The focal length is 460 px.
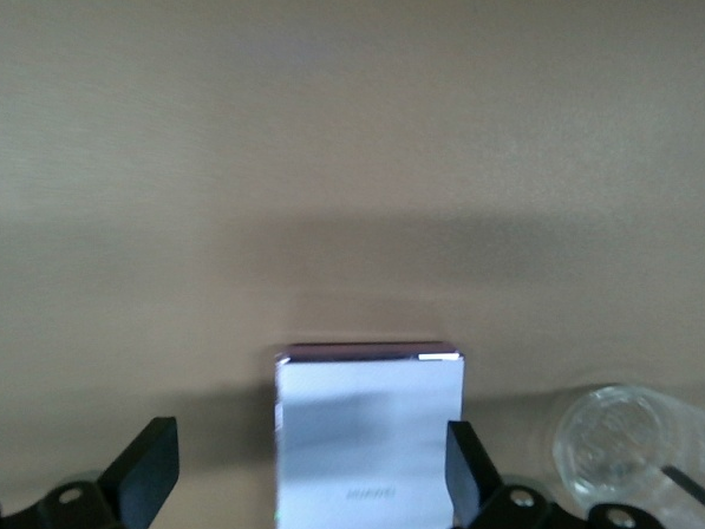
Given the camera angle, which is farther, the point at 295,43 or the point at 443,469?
the point at 443,469

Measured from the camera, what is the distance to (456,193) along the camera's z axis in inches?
7.45

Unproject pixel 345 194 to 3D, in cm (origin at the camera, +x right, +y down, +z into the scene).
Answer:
(-0.3, -2.8, 18.3)

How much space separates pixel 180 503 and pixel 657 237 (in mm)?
239

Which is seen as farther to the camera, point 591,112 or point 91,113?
point 591,112

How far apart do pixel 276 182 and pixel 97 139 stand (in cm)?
6.8

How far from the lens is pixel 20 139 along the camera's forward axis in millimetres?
165

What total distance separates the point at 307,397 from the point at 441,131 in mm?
119

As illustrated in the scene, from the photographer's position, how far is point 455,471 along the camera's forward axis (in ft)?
0.440

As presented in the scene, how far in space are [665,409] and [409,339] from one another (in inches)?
5.12

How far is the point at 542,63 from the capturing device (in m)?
0.186

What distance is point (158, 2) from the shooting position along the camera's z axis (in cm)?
16.4

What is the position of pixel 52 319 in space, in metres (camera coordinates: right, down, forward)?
(-0.117, 0.021, 0.175)

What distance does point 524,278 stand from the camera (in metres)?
0.198

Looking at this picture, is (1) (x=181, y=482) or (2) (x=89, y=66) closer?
(2) (x=89, y=66)

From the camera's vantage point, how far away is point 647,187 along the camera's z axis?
200 millimetres

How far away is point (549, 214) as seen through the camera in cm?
19.6

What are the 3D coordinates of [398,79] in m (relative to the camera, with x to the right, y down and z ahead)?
(0.018, -0.073, 0.179)

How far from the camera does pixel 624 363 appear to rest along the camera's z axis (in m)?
0.210

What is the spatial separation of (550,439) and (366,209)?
137mm

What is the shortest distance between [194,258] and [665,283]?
0.207 metres
